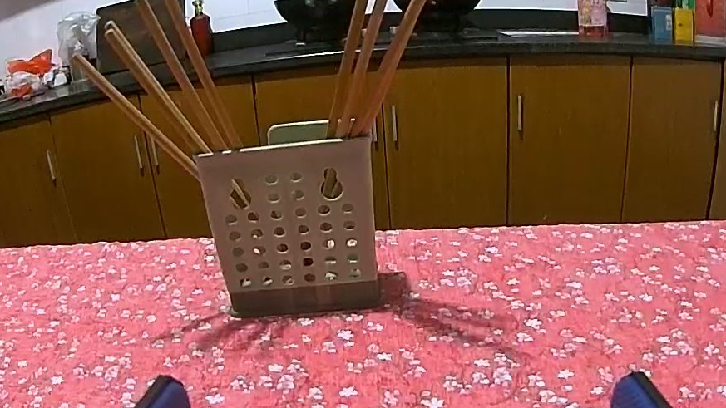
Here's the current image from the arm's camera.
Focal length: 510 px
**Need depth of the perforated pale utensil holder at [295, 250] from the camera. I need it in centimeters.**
39.3 cm

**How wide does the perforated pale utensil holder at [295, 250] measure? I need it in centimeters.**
12.6 cm

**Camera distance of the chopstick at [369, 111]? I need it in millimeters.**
355 mm

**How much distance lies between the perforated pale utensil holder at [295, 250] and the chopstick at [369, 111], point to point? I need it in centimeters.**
12.2 cm

